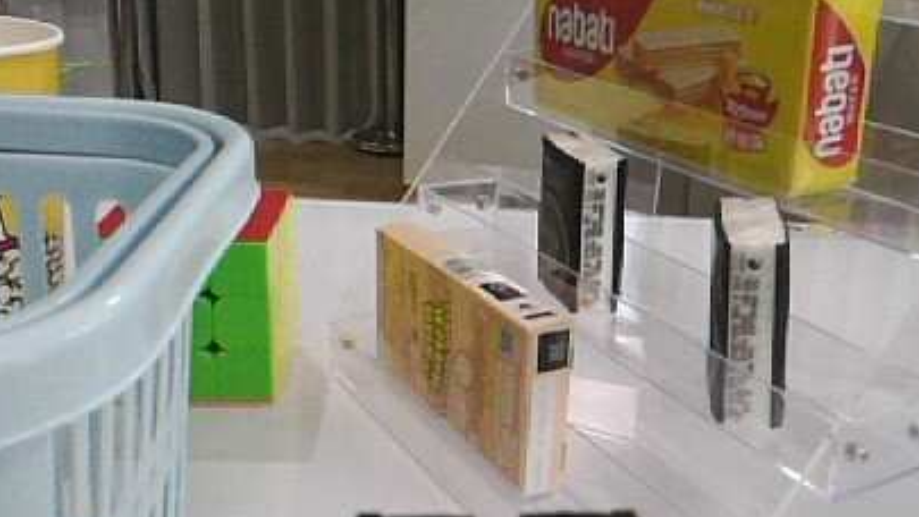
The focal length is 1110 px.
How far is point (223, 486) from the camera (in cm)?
50.9
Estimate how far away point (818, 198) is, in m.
0.452
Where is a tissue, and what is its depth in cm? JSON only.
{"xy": [579, 221], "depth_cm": 49.8}
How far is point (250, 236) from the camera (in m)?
0.551
